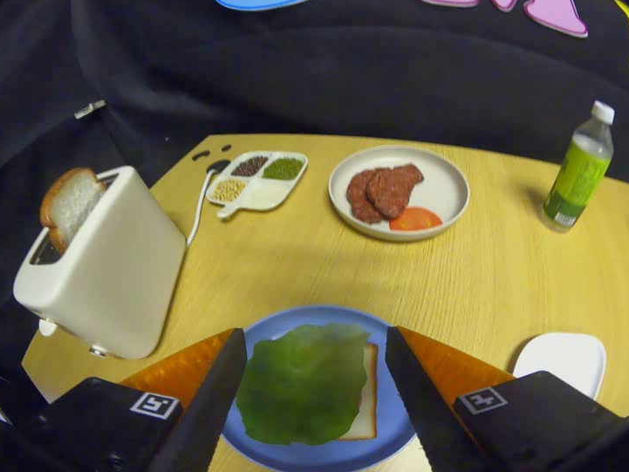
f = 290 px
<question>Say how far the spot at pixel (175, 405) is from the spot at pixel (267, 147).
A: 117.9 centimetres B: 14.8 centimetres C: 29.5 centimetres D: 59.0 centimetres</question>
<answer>D</answer>
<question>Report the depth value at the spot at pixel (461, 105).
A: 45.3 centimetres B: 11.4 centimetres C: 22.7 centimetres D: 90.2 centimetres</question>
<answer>A</answer>
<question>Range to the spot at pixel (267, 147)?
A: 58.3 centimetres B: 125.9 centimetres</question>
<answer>A</answer>
